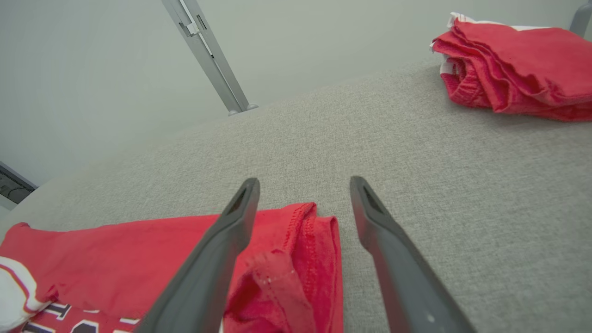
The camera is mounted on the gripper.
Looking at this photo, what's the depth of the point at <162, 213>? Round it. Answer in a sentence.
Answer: Its depth is about 24 centimeters.
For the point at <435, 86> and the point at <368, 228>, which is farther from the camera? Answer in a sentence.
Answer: The farther one is the point at <435, 86>.
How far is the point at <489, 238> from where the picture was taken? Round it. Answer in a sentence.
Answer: I'd say 13 centimeters.
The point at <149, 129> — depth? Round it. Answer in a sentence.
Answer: Its depth is about 78 centimeters.
